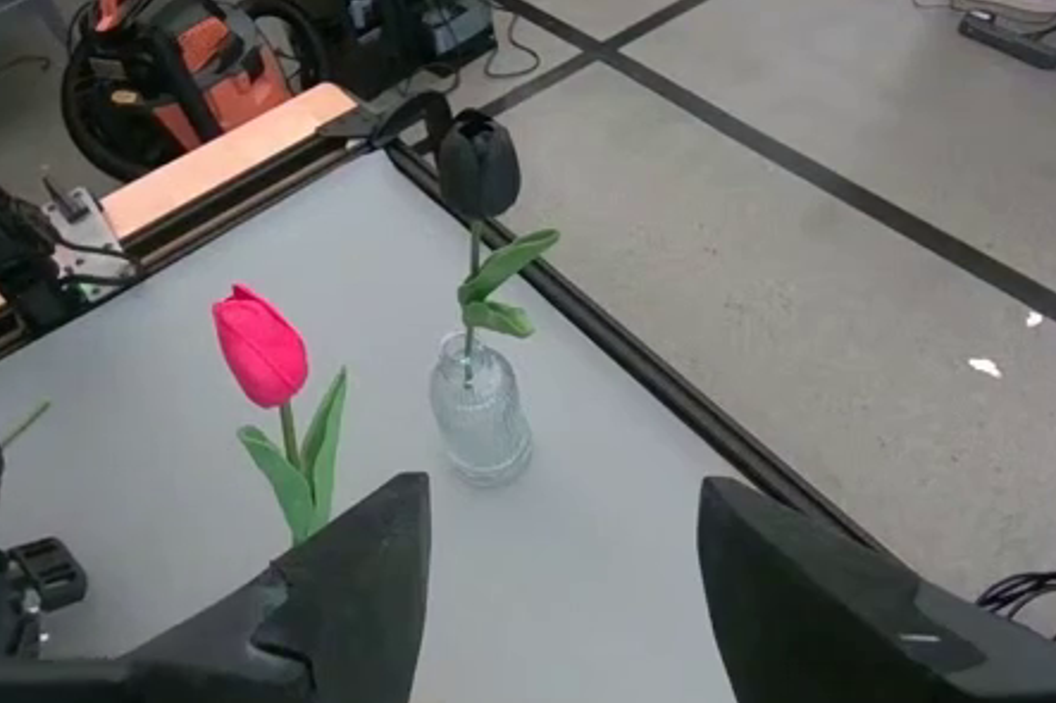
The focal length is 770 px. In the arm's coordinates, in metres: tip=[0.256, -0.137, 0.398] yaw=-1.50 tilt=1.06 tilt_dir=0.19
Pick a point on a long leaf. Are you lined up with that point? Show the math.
Long leaf: at (320, 444)
Going straight down, the gripper lands: below the image
Offset right in the image: about -0.113 m
Offset up in the image: about 0.118 m
Image right, in the arm's axes = (cos(yaw), sin(yaw)) = (cos(-1.50), sin(-1.50)) = (0.071, -0.997)
Image up, in the arm's axes = (-sin(yaw), cos(yaw)) = (0.997, 0.071)
Move = offset right * image right + offset up * image up = -0.113 * (0.071, -0.997) + 0.118 * (0.997, 0.071) = (0.110, 0.121) m
Target = tip + move = (0.256, -0.137) + (0.110, 0.121) = (0.366, -0.016) m
Length of the move = sqrt(0.110^2 + 0.121^2) = 0.164 m
Lined up (within 0.02 m)? 0.164 >= 0.02, so no
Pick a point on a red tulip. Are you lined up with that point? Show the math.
Red tulip: at (258, 337)
Going straight down, the gripper lands: below the image
Offset right in the image: about -0.117 m
Offset up in the image: about 0.130 m
Image right, in the arm's axes = (cos(yaw), sin(yaw)) = (cos(-1.50), sin(-1.50)) = (0.071, -0.997)
Image up, in the arm's axes = (-sin(yaw), cos(yaw)) = (0.997, 0.071)
Move = offset right * image right + offset up * image up = -0.117 * (0.071, -0.997) + 0.130 * (0.997, 0.071) = (0.121, 0.126) m
Target = tip + move = (0.256, -0.137) + (0.121, 0.126) = (0.377, -0.011) m
Length of the move = sqrt(0.121^2 + 0.126^2) = 0.175 m
Lined up (within 0.02 m)? 0.175 >= 0.02, so no
